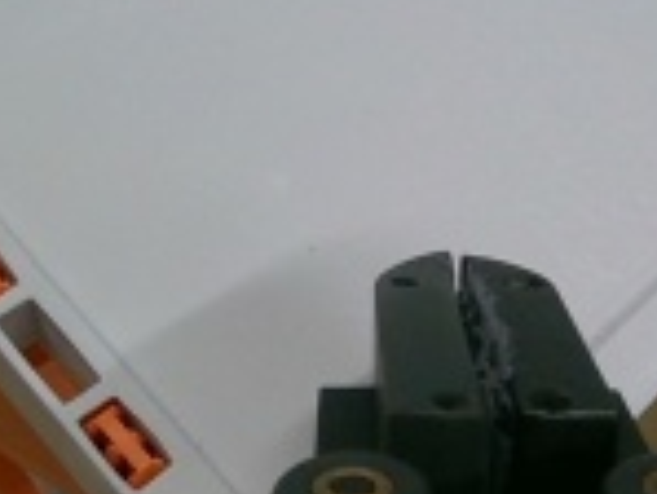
How far does point 37,421 lie from the point of view of this shot? -> The depth is 4.2 inches.
Tell me which of point 235,143 and point 566,363 is more distant from the lens. -> The farther one is point 235,143.
point 372,249 vs point 478,108, which is further away -> Point 478,108.
